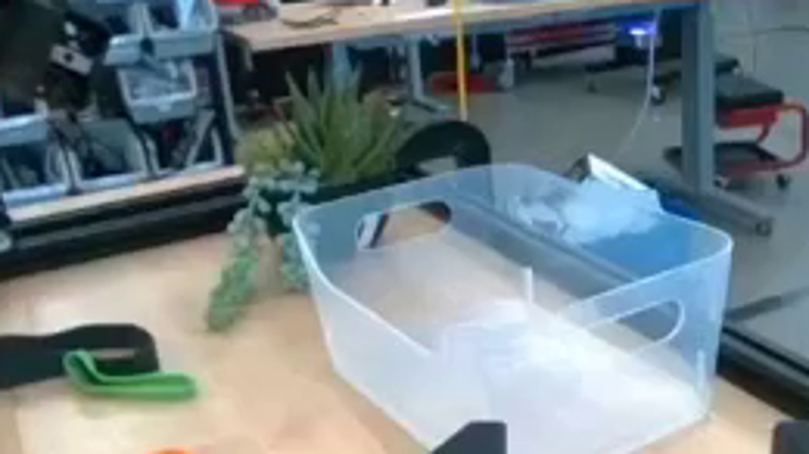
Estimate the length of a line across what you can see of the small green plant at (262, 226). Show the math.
Real size ≈ 15.3 cm
Edges: (208, 299), (359, 98)
Size in the image = √((359 − 208)² + (299 − 98)²) = 251 px
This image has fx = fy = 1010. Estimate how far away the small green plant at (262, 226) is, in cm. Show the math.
Distance = focal length × real size ÷ size in the image = 1010 × 15.3 ÷ 251 = 61.6 cm
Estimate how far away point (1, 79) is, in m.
0.541
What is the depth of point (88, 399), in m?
0.506
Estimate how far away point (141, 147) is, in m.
2.251
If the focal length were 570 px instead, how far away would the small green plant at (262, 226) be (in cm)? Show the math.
Distance = focal length × real size ÷ size in the image = 570 × 15.3 ÷ 251 = 34.7 cm
